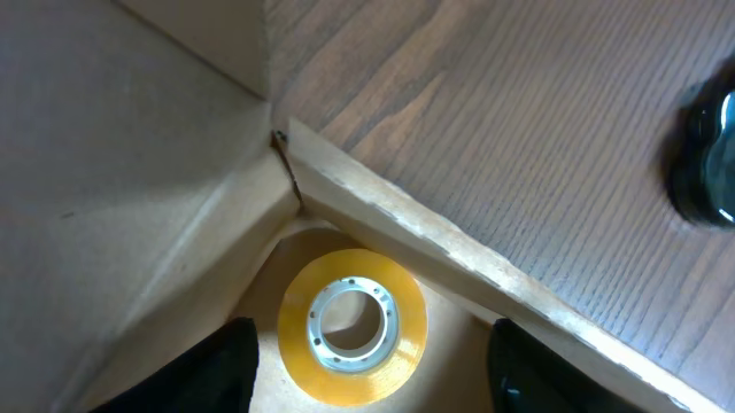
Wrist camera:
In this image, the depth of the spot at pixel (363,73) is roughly 0.167 meters.
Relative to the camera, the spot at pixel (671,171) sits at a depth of 0.182 meters.
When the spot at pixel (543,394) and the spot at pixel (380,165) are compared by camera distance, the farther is the spot at pixel (380,165).
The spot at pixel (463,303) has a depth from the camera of 0.142 meters.
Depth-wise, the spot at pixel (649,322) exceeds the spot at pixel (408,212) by 0.113 meters.
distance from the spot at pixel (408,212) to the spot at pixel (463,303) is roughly 0.093 meters
